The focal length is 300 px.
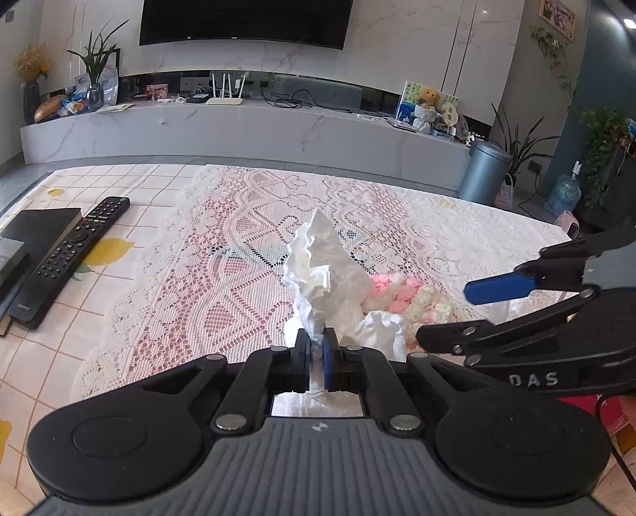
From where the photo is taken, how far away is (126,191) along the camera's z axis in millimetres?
378

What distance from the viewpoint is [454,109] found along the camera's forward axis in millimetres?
1623

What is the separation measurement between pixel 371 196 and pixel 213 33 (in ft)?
5.114

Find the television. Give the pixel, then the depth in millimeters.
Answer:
(244, 20), 1173 millimeters

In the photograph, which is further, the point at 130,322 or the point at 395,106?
the point at 395,106

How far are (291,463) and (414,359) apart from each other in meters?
0.058

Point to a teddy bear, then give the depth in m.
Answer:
(430,99), 1.571 m

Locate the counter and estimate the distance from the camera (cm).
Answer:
(119, 285), 24.4 cm

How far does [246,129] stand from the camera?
58.31 inches

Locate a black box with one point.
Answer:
(28, 238)

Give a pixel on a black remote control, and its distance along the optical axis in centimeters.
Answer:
[72, 254], 24.4 centimeters

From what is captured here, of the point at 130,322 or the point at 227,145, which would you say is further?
the point at 227,145

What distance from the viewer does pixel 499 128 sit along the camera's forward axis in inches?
68.70

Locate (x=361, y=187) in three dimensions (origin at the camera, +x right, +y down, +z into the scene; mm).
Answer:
(70, -136, 495)

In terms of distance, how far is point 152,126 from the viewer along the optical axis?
4.528ft

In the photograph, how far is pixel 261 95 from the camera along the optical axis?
1.568 m

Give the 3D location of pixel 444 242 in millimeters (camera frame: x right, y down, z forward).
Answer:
(179, -36, 403)

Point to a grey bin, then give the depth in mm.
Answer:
(482, 172), 1524 mm

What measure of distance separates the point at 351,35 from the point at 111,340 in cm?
187.8

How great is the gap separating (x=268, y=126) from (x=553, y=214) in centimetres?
241.4

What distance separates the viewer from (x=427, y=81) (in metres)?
1.557

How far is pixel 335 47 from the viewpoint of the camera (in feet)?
4.350
